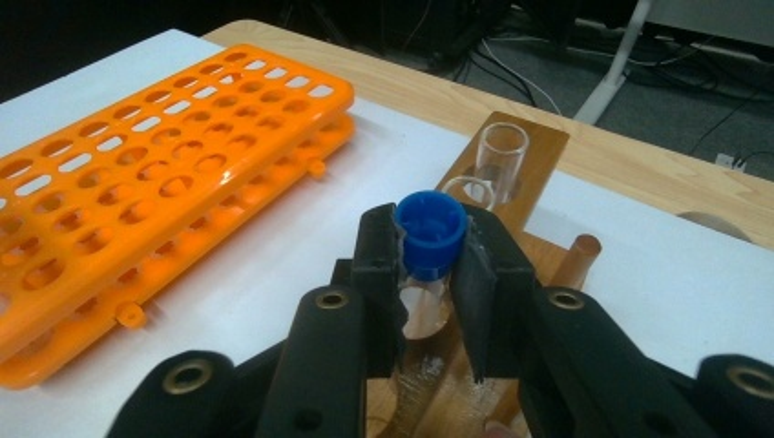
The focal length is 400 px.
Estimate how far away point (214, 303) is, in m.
0.216
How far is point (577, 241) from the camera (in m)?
0.148
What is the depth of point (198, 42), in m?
0.427
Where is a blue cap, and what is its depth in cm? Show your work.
Pixel: (431, 218)
Edge pixels: (431, 192), (431, 280)
Span in the image = 280 - 192 = 88 px
Actual span ≈ 1.9 cm
Distance = focal length · actual span / span in the image = 400 · 1.9 / 88 = 8.6 cm
